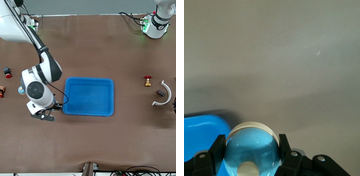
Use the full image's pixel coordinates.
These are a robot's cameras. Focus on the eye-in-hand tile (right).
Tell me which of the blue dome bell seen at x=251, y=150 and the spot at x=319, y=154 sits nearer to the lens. The blue dome bell seen at x=251, y=150 is nearer the lens.
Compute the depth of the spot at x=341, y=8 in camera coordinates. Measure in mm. It's about 254 mm away.
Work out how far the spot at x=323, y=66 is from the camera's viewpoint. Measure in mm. It's roughly 265 mm from the lens.
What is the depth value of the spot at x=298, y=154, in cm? The spot at x=298, y=154 sits about 11.3 cm away.
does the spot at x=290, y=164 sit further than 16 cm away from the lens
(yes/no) No
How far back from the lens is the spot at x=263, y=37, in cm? Around 24.6 cm.
